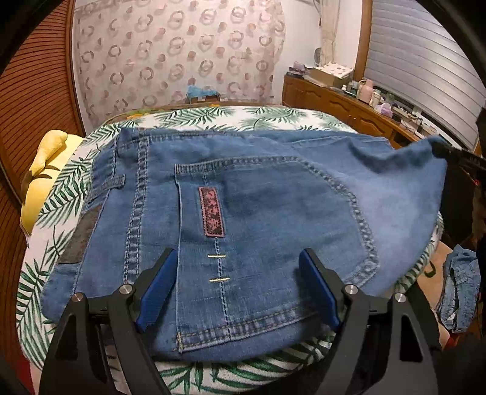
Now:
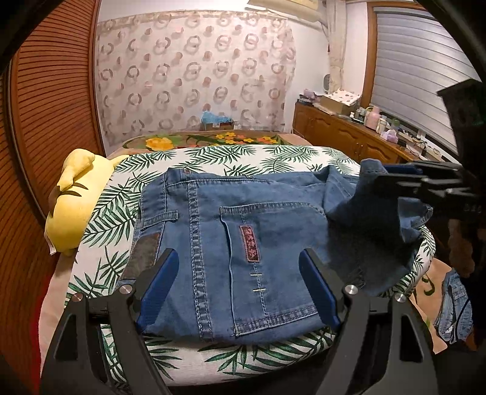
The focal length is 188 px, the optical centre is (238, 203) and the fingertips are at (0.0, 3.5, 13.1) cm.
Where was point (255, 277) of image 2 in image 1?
[215, 259]
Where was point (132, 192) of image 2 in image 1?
[91, 164]
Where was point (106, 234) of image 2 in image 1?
[57, 212]
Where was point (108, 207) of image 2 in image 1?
[65, 182]
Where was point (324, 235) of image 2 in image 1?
[318, 200]
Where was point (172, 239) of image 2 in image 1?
[113, 210]
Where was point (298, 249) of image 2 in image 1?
[280, 219]
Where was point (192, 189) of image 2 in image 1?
[143, 147]
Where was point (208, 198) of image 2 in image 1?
[161, 156]
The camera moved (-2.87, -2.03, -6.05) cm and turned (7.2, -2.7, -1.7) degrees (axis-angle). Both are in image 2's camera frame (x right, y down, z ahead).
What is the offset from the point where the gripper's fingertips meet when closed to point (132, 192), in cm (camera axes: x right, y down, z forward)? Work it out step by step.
In image 1: (91, 164)
Lens distortion: too large to triangulate
Depth by eye: about 30.2 cm
Right of the camera: about -19.2 cm
Down from the camera: about -2.0 cm
Offset = (right, down, depth) - fingertips = (-19.2, -2.0, 30.2) - (0.0, 3.5, 13.1) = (-19.2, -5.5, 17.1) cm
Would the fingertips close on that exact spot? no
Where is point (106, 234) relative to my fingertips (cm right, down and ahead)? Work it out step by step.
In image 1: (57, 212)
Lens distortion: too large to triangulate
Depth by eye: about 22.1 cm
Right of the camera: about -19.2 cm
Down from the camera: about 4.4 cm
Offset = (right, down, depth) - fingertips = (-19.2, 4.4, 22.1) - (0.0, 3.5, 13.1) = (-19.2, 0.9, 9.0) cm
Would the fingertips close on that exact spot? no
